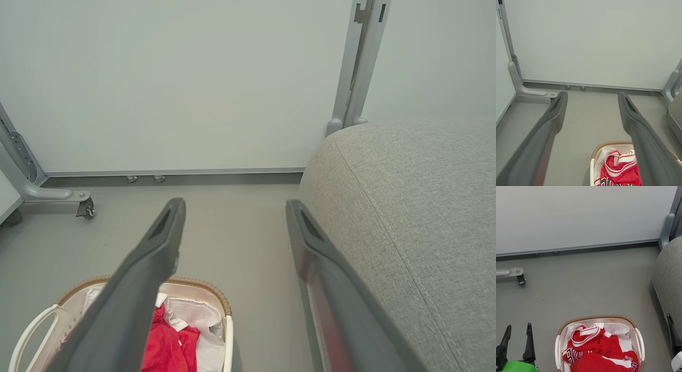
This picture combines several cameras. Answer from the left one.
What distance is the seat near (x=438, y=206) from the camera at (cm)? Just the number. 27.0
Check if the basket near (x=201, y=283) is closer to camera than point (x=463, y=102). Yes
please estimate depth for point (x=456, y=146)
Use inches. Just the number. 13.7
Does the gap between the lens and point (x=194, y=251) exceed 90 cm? No
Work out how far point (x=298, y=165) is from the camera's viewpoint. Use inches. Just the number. 33.0
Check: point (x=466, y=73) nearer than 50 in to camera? Yes
